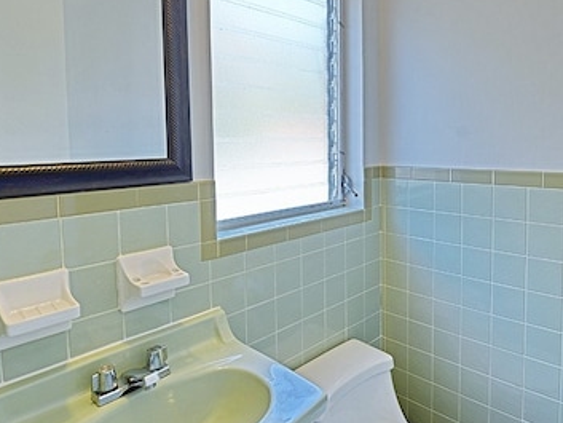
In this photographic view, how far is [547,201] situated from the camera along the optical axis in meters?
1.25

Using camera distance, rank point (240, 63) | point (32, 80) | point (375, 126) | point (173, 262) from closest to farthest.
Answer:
1. point (32, 80)
2. point (173, 262)
3. point (240, 63)
4. point (375, 126)

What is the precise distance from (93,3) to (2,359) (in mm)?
775

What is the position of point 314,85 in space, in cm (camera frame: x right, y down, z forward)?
(14, -51, 163)

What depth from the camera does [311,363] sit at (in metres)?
1.53

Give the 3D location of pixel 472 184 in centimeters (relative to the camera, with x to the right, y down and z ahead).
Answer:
(70, -10, 142)

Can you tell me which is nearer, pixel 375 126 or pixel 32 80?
pixel 32 80

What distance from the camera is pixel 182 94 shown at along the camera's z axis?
1.13 meters

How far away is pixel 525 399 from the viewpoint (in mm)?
1413

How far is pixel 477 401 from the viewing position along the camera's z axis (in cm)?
155

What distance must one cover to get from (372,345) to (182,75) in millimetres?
1316

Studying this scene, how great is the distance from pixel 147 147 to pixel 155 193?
12 cm

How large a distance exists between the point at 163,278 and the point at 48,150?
381mm

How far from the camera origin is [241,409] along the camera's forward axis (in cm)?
115

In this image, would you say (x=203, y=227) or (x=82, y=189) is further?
(x=203, y=227)

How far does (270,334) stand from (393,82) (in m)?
1.05

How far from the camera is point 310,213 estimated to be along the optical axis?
64.1 inches

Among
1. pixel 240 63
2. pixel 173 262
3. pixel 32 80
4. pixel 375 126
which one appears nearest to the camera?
pixel 32 80

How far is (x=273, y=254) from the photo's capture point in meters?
1.38

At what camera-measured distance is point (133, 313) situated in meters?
1.13

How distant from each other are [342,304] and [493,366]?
1.94ft

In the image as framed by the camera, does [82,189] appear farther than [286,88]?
No

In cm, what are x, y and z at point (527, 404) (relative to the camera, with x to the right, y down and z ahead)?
(86, 66, 141)
